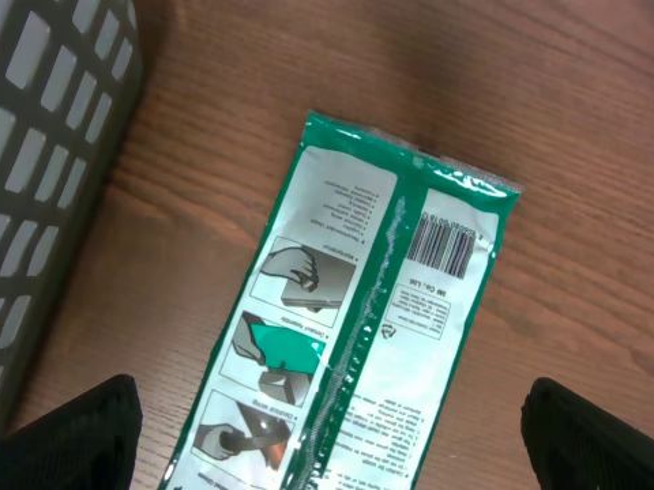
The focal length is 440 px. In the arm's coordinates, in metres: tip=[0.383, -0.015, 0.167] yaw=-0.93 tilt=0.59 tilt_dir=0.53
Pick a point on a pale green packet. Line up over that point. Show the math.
Pale green packet: at (335, 355)
Where the gripper would land: (312, 342)
Error right in the picture ≈ 0.013 m
Error up in the picture ≈ -0.007 m
Picture right, in the arm's axes = (cos(yaw), sin(yaw)) = (cos(-0.93), sin(-0.93)) = (0.598, -0.802)
Picture up, in the arm's axes = (-sin(yaw), cos(yaw)) = (0.802, 0.598)
Move = error right × picture right + error up × picture up = 0.013 × (0.598, -0.802) + (-0.007) × (0.802, 0.598) = (0.002, -0.015) m
New position = tip + move = (0.383, -0.015) + (0.002, -0.015) = (0.385, -0.030) m
Distance to move = √(0.002² + (-0.015)²) = 0.015 m
Already lined up (within 0.02 m)? 0.015 < 0.02, so yes
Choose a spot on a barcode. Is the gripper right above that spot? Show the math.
Barcode: at (442, 247)
Where the gripper would land: (312, 342)
Error right in the picture ≈ 0.075 m
Error up in the picture ≈ 0.056 m
Picture right, in the arm's axes = (cos(yaw), sin(yaw)) = (cos(-0.93), sin(-0.93)) = (0.598, -0.802)
Picture up, in the arm's axes = (-sin(yaw), cos(yaw)) = (0.802, 0.598)
Move = error right × picture right + error up × picture up = 0.075 × (0.598, -0.802) + 0.056 × (0.802, 0.598) = (0.090, -0.027) m
New position = tip + move = (0.383, -0.015) + (0.090, -0.027) = (0.473, -0.042) m
Distance to move = √(0.090² + (-0.027)²) = 0.094 m
Lined up (within 0.02 m)? 0.094 ≥ 0.02, so no
